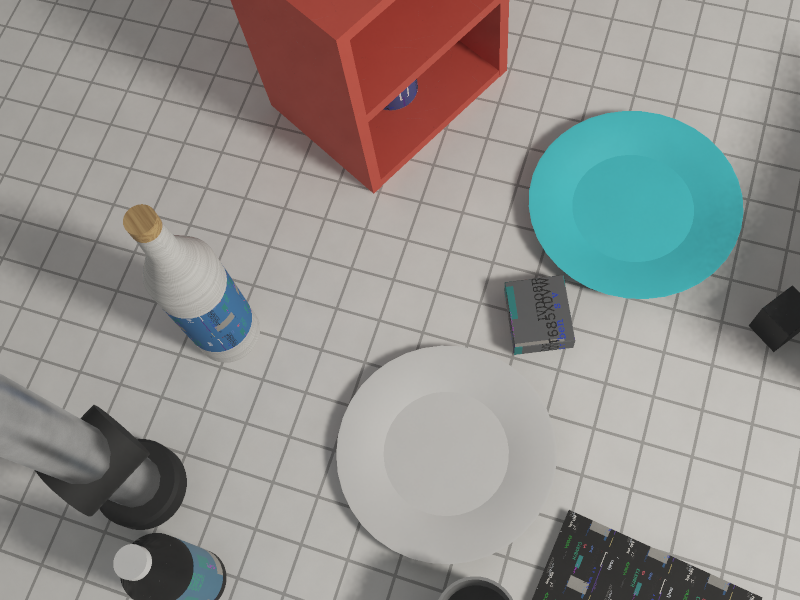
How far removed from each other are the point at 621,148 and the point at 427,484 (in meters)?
0.470

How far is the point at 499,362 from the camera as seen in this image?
1.036m

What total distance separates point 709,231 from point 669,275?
2.94 inches

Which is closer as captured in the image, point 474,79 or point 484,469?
point 484,469

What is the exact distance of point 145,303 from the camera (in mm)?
1117

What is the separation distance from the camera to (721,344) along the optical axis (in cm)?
103.6

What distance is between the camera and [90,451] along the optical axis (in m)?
0.821

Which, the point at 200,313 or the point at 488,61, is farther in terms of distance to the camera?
the point at 488,61

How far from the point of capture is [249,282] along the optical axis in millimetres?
1115

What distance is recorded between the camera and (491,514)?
0.983m

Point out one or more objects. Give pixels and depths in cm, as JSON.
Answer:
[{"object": "plate", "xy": [446, 454], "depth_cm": 101.5}, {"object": "bottle", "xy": [169, 570], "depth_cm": 84.2}]

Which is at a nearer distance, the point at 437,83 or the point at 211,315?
the point at 211,315

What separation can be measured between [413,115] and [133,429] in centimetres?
50.8

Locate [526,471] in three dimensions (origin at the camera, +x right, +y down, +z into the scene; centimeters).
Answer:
(13.6, 18.4, 99.4)

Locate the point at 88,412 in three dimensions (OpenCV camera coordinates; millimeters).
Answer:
(-299, 108, 890)

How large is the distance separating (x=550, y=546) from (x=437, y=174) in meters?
0.462

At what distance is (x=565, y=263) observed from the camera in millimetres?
1069

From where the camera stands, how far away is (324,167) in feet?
3.817
